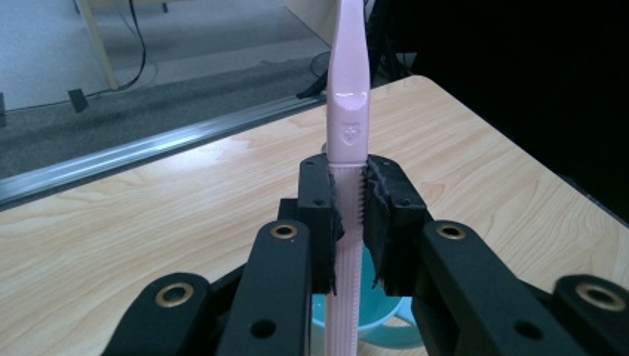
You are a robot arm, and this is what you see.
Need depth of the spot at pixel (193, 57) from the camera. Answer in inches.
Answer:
~63 inches
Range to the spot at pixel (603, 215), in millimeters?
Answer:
~420 millimeters
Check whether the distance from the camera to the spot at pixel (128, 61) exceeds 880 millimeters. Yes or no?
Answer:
yes
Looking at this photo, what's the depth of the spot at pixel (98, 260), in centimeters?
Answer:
~27 centimeters
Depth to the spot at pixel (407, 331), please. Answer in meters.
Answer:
~0.24 meters
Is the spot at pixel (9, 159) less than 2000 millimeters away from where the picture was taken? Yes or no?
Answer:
yes
